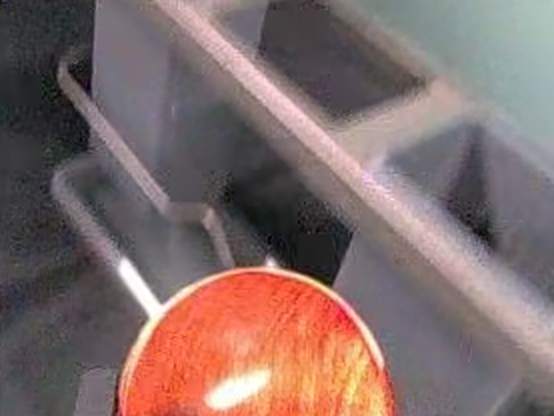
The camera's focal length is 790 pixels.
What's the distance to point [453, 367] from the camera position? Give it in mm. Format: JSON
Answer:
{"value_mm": 224}
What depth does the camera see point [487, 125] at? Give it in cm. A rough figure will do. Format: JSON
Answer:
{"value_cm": 24}
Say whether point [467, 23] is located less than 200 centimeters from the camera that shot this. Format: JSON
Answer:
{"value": true}
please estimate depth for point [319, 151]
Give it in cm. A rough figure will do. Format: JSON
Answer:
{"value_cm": 22}
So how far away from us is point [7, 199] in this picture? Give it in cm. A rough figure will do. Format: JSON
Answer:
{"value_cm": 39}
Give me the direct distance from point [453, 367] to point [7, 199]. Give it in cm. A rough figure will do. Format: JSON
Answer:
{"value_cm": 25}
